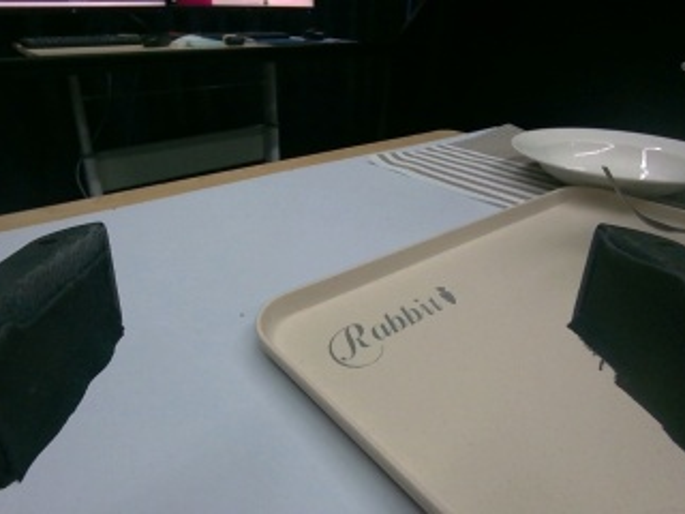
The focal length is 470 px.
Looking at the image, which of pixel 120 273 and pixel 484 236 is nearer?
pixel 120 273

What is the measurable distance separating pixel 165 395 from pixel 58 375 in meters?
0.165

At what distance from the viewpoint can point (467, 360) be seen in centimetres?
24.9

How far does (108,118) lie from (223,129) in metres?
0.420

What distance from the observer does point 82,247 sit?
0.077 m

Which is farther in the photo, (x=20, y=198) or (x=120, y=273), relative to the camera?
(x=20, y=198)

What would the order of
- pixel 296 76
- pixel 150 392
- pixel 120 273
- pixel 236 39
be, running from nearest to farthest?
pixel 150 392 → pixel 120 273 → pixel 236 39 → pixel 296 76

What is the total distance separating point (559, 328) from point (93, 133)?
174.6 centimetres

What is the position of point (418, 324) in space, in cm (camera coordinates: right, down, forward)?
(4.4, 4.0, 27.6)

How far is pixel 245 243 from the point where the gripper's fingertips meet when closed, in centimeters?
27.5

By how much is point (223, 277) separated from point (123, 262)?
8.2 cm

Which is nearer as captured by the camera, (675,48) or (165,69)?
(675,48)

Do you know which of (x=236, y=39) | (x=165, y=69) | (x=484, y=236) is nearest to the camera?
(x=484, y=236)

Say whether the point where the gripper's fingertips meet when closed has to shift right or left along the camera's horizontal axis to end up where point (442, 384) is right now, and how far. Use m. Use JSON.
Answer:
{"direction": "right", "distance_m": 0.050}

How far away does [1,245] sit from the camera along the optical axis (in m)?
0.356

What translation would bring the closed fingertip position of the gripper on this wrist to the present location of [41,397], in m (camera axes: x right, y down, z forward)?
(-0.042, 0.025, -0.044)

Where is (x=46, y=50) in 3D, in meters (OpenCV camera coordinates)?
(-0.802, -0.559, 1.201)

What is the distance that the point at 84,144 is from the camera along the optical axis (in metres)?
1.535

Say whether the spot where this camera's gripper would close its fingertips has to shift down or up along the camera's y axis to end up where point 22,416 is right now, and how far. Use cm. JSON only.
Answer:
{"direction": "down", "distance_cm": 2.6}

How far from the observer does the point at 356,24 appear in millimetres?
1761

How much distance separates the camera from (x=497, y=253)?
0.361m

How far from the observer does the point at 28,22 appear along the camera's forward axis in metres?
1.353

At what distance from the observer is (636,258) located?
0.260ft

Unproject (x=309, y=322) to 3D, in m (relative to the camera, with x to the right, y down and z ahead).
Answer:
(-0.020, 0.039, 0.275)

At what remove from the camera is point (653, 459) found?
196 millimetres

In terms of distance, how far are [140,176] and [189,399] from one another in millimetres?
1632

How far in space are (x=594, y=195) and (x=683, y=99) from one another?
37.9 centimetres
